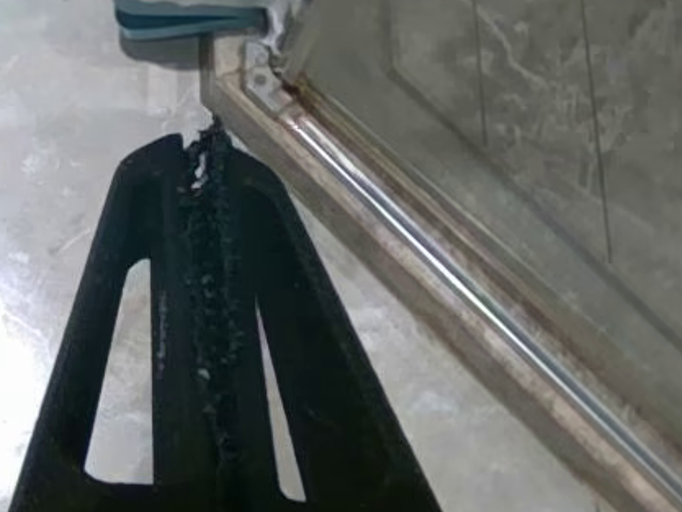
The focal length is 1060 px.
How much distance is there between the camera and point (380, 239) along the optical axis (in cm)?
65.6

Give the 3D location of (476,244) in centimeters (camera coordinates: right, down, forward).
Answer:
(7.3, -0.7, 63.8)

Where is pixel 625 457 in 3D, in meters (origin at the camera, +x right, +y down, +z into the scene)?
(0.156, 0.114, 0.658)

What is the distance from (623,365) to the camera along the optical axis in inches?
25.92

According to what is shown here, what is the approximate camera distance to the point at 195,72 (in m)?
0.707

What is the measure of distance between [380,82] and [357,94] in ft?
0.068

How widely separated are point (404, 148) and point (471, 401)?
17.2 cm

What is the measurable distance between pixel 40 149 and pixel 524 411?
1.132ft

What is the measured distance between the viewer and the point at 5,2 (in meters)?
0.698

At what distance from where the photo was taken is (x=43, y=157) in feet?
2.202

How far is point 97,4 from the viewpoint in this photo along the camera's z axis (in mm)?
711

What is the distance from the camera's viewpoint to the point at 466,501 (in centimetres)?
66.7

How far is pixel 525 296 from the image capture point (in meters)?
0.659

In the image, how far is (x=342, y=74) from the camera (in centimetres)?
59.6

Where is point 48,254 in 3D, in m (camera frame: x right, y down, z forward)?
(-0.187, -0.001, 0.653)
